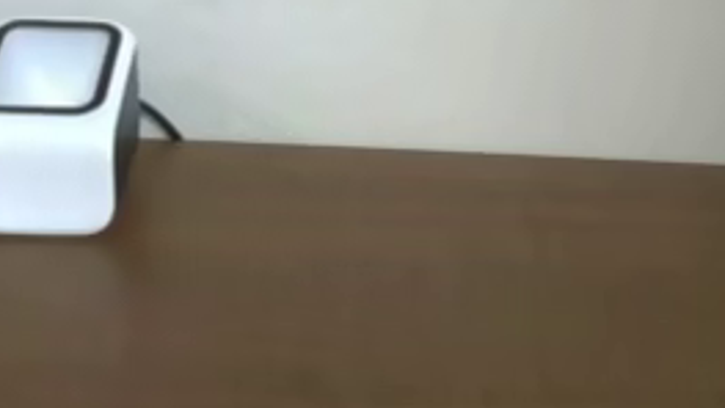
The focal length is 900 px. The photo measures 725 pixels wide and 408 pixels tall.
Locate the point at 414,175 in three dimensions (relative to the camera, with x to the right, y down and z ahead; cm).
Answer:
(3.5, -1.9, 59.8)

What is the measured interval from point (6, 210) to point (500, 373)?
0.280 meters

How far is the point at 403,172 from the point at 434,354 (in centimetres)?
20.7

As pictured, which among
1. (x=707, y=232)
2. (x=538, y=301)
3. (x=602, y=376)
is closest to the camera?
(x=602, y=376)

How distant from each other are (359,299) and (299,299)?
0.101 feet

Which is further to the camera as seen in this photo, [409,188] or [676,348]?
[409,188]

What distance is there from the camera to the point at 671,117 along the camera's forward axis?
0.620 meters

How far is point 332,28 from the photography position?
23.54 inches

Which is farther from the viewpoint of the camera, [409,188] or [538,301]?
[409,188]

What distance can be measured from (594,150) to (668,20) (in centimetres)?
10.0

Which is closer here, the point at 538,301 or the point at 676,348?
the point at 676,348

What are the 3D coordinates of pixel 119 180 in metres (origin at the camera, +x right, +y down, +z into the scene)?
(-0.137, -0.013, 0.513)

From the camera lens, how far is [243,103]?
62.4 cm

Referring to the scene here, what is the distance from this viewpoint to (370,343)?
0.424 metres

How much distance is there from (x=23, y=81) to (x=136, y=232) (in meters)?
0.106

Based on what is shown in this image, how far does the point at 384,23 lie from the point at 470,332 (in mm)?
245

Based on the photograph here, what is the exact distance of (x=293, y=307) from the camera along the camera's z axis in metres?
0.449

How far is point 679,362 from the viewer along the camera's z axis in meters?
0.419

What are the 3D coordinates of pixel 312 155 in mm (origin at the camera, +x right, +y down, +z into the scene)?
(-33, -33, 619)

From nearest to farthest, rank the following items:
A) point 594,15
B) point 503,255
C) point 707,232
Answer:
point 503,255 → point 707,232 → point 594,15

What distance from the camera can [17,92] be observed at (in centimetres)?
50.5

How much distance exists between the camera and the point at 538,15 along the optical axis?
0.590 meters

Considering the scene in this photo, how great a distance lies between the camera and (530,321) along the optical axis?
0.445 metres
